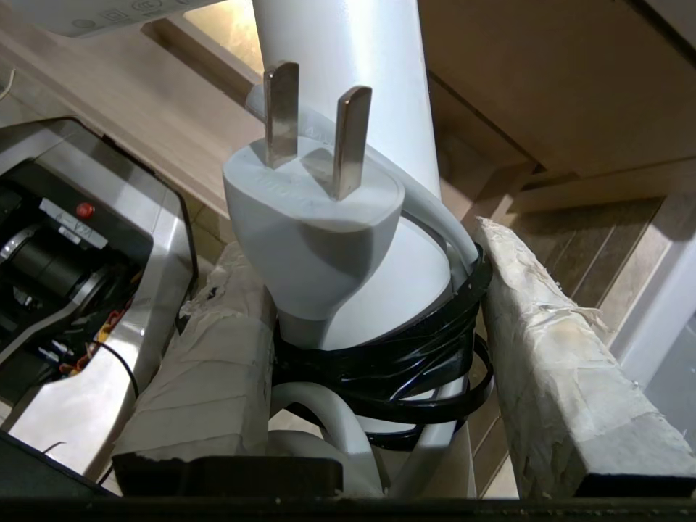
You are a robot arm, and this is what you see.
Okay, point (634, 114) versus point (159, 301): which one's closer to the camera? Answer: point (634, 114)
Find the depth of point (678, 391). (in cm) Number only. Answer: 74.9
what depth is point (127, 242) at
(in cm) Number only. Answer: 78.8
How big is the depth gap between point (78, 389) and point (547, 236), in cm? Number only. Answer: 14.9
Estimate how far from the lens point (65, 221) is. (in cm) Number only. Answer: 75.9
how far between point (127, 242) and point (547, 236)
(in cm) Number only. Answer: 66.4
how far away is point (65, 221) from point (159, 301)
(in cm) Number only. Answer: 20.2
